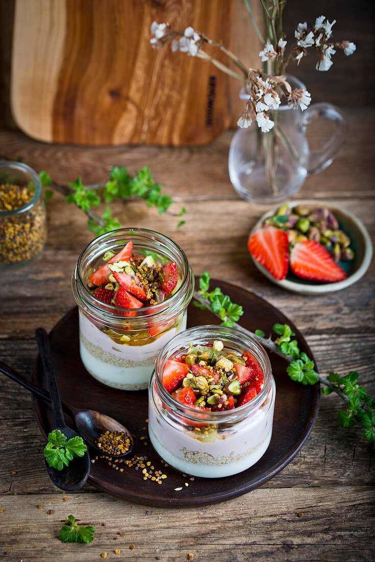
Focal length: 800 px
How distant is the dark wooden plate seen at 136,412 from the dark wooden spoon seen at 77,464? roughly 0.059 m
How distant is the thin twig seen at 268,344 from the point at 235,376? roughly 0.070 m
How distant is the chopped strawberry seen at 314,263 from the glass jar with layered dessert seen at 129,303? roughly 0.199 m
